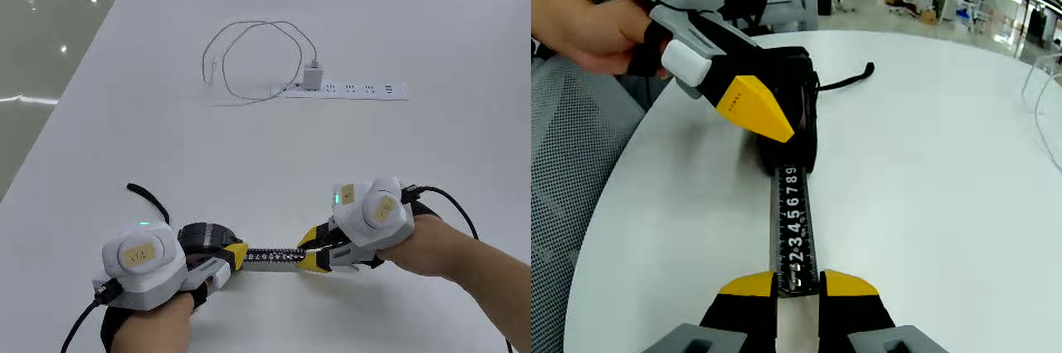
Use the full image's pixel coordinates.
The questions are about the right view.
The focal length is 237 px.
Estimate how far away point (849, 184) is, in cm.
18.6
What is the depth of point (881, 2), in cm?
389.6
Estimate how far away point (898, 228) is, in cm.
15.6
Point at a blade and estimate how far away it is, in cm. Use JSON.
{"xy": [794, 232], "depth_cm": 12.7}
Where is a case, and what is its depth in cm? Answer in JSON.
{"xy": [794, 109], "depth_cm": 15.8}
